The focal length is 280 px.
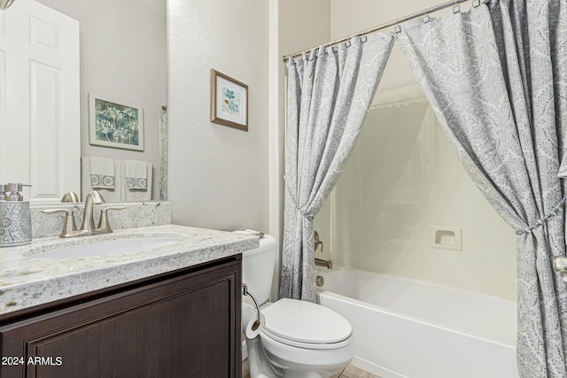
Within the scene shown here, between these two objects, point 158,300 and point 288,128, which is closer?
point 158,300

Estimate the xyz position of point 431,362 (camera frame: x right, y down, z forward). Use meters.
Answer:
(0.74, 0.87, 1.40)

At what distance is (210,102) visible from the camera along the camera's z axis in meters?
1.52

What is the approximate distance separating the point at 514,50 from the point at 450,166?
0.98m

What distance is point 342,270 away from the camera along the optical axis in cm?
234

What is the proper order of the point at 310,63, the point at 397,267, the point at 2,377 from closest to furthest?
the point at 2,377
the point at 310,63
the point at 397,267

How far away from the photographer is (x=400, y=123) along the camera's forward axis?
2.22m

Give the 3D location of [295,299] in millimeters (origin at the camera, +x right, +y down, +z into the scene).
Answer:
(71, 654, 1659)

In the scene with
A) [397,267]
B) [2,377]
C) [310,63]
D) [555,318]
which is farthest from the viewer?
[397,267]

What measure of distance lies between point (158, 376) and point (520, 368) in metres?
1.40

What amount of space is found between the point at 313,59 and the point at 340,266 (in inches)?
65.6

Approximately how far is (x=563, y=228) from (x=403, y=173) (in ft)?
3.82

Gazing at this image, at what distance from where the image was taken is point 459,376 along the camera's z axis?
134 centimetres

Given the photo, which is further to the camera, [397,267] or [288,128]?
[397,267]

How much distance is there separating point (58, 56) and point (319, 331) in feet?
4.74

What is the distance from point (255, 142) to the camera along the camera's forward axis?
6.07 feet

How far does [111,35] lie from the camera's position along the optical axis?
1.11 meters

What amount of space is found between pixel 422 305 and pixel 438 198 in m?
0.78

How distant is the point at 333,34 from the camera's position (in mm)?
2574

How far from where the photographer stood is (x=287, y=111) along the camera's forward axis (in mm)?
1914

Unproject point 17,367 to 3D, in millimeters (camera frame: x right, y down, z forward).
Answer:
(-444, 299, 469)

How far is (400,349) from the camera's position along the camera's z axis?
1479mm

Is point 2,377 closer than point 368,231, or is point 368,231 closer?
point 2,377
